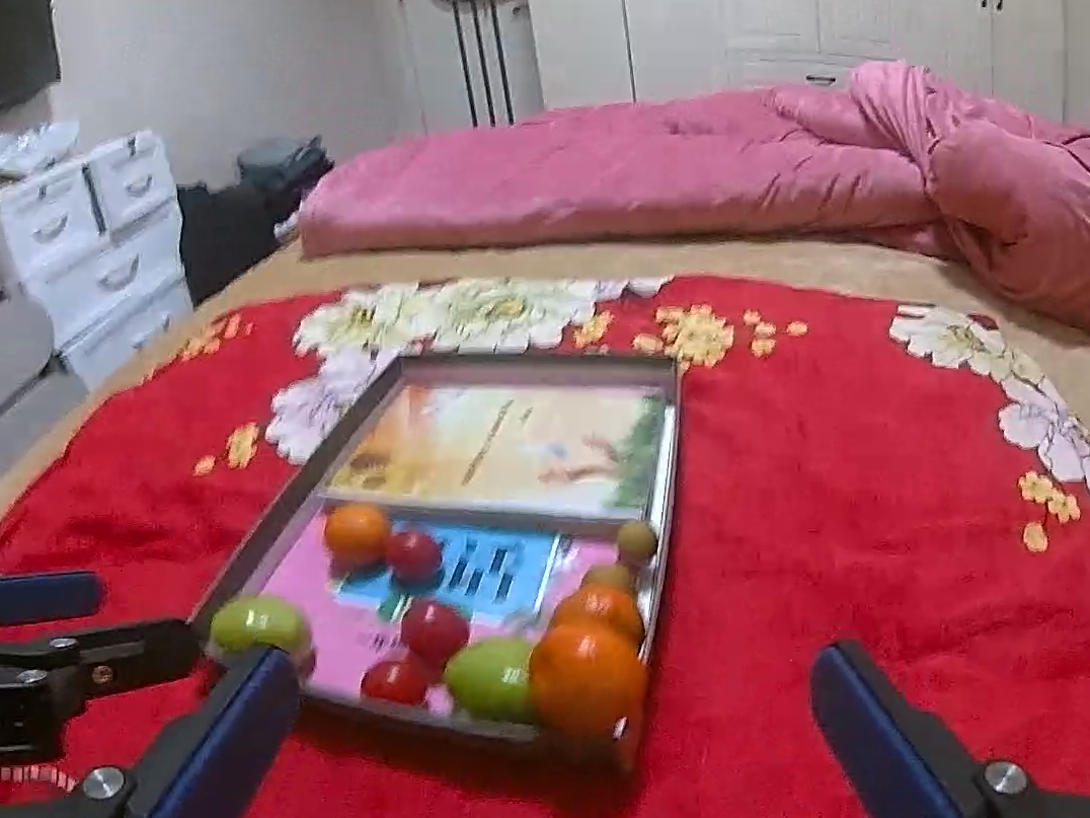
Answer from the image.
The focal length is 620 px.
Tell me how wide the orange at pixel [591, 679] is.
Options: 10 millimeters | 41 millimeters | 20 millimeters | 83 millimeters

41 millimeters

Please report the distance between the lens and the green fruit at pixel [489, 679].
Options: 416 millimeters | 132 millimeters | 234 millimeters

234 millimeters

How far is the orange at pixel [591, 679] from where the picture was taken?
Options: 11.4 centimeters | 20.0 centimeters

20.0 centimeters

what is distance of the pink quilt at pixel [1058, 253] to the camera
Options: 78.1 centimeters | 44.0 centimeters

44.0 centimeters

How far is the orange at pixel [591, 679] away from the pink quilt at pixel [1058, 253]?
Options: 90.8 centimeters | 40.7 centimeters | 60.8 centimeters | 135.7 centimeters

60.8 centimeters

